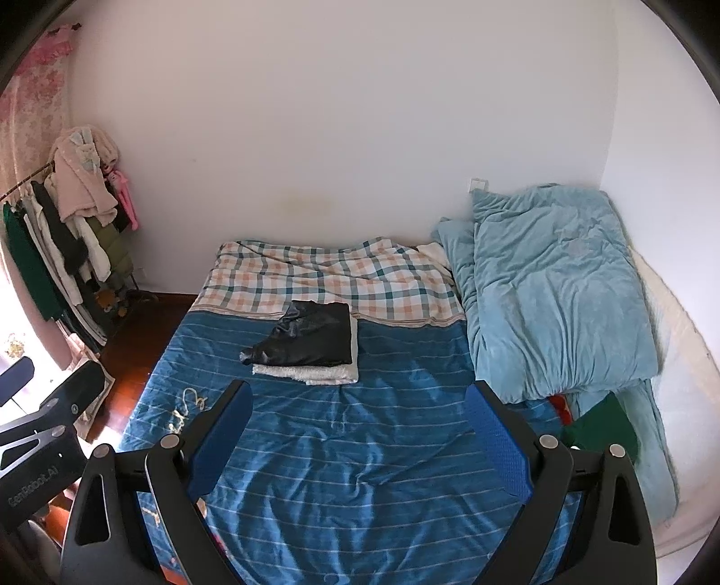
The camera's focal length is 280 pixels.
**Question:** Do you see a light blue quilt anywhere? Reply YES or NO.
**Answer:** YES

**Question:** What distance separates the blue striped cover located at (338, 450) from the camera, in inches?
**Answer:** about 26.3in

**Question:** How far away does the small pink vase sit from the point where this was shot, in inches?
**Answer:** I don't see the small pink vase anywhere in the frame.

